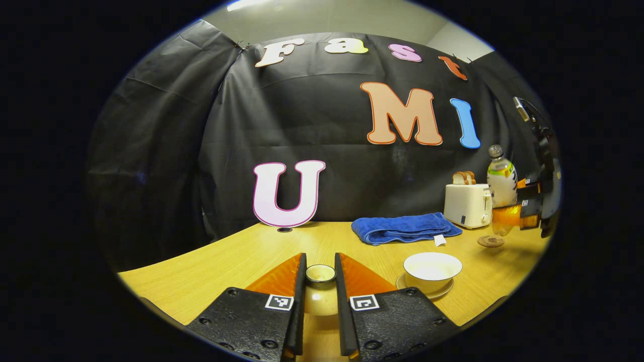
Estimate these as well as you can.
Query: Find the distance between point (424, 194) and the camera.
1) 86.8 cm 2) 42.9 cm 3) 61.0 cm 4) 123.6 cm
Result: 3)
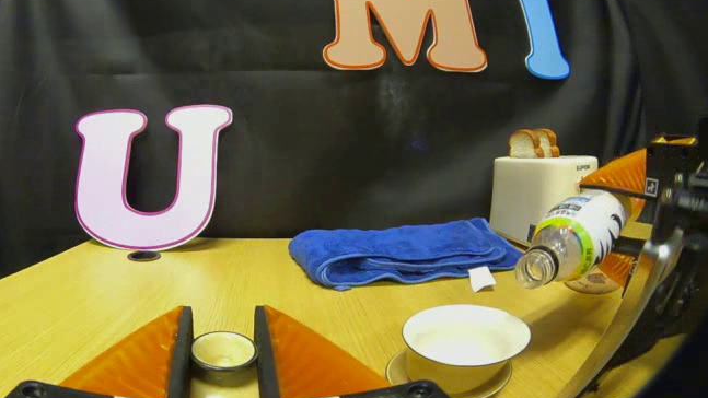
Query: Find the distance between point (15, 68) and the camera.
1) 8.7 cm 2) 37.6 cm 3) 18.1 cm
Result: 2)
